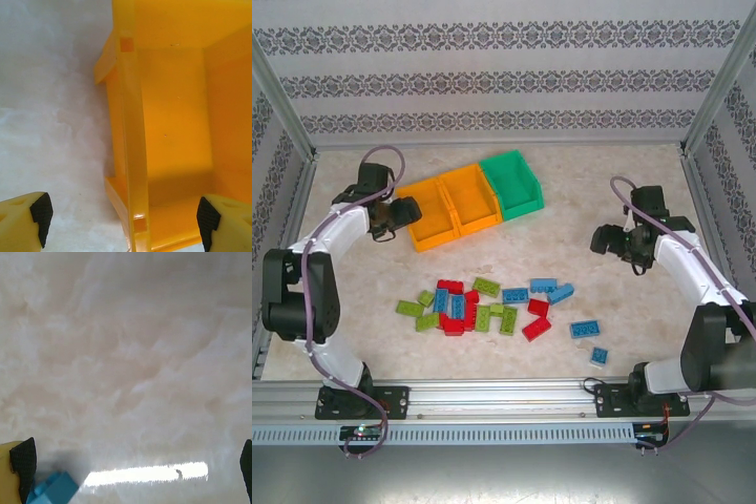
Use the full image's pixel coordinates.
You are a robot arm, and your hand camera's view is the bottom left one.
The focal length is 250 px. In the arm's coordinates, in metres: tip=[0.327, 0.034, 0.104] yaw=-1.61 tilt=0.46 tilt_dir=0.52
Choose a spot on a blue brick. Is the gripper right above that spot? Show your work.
Blue brick: at (52, 493)
Going straight down, the gripper lands at: (169, 397)
Offset right in the picture ≈ -0.083 m
Offset up in the picture ≈ -0.072 m
Picture right, in the arm's axes = (cos(yaw), sin(yaw)) = (cos(-1.61), sin(-1.61)) = (-0.039, -0.999)
Picture up, in the arm's axes = (-sin(yaw), cos(yaw)) = (0.999, -0.039)
Move = offset right * picture right + offset up * picture up = -0.083 * (-0.039, -0.999) + (-0.072) * (0.999, -0.039) = (-0.069, 0.086) m
Goal = tip + move = (0.327, 0.034) + (-0.069, 0.086) = (0.258, 0.120) m
Distance to move = sqrt((-0.069)^2 + 0.086^2) = 0.110 m
Lined up (within 0.02 m)? 0.110 >= 0.02, so no
